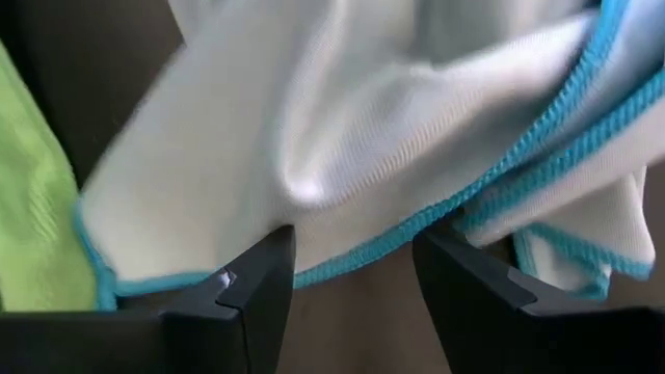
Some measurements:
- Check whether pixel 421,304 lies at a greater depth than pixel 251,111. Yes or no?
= Yes
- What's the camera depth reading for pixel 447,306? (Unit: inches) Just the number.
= 3.3
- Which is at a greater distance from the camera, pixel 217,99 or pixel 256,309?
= pixel 217,99
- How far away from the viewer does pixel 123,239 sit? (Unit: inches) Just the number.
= 5.3
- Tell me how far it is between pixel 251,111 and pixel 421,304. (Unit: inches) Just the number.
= 4.2
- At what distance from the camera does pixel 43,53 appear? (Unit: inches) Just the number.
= 5.2
